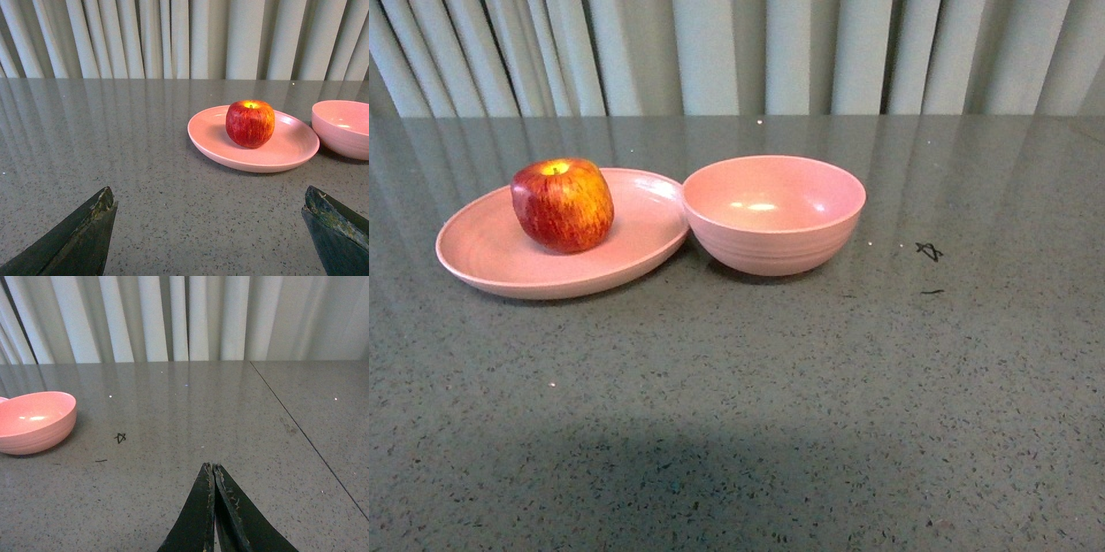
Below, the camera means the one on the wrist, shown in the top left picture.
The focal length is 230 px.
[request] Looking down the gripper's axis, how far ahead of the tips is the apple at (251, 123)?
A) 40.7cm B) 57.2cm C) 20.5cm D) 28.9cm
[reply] C
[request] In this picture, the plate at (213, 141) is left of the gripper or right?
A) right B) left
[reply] A
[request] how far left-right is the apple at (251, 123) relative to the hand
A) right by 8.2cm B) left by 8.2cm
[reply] A
